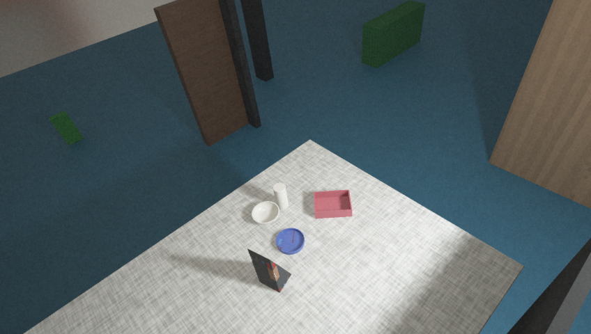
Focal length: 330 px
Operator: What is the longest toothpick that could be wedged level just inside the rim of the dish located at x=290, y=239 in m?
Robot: 0.074 m.
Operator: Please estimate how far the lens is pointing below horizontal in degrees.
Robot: 43°.
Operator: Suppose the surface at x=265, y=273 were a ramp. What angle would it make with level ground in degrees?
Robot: 90°.
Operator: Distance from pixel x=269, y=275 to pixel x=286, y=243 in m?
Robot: 0.146 m.
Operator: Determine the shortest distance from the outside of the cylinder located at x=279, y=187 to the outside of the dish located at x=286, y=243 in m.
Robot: 0.077 m.
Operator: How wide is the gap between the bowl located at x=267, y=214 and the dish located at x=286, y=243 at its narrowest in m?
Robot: 0.037 m.
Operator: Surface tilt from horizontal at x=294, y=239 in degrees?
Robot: 0°.
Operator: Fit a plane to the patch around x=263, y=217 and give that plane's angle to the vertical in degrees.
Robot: 89°.
